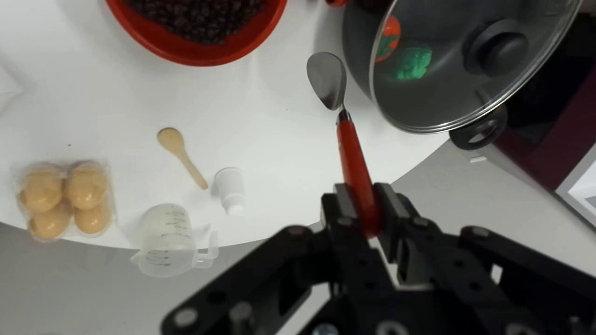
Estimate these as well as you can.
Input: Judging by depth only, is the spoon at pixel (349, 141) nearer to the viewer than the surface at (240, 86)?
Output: Yes
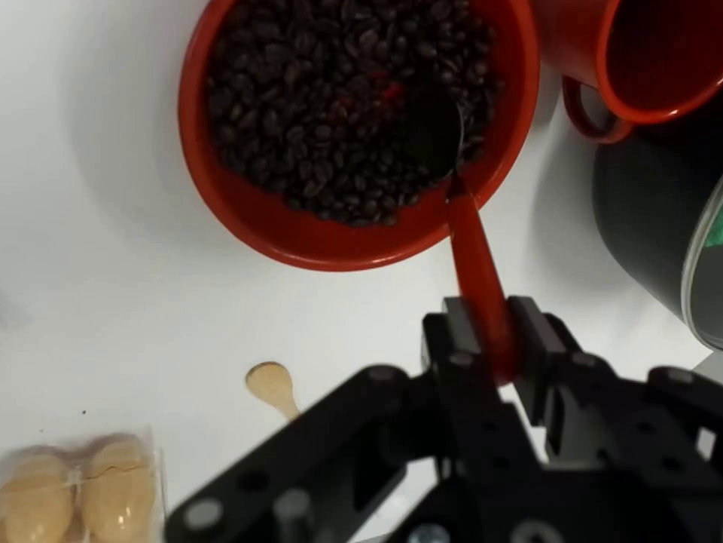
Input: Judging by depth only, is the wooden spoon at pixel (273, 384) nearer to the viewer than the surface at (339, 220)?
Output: No
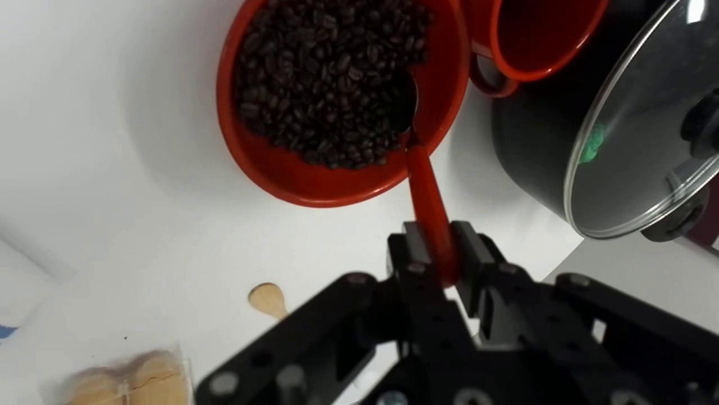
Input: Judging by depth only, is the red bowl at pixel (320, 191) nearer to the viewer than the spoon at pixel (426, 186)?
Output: No
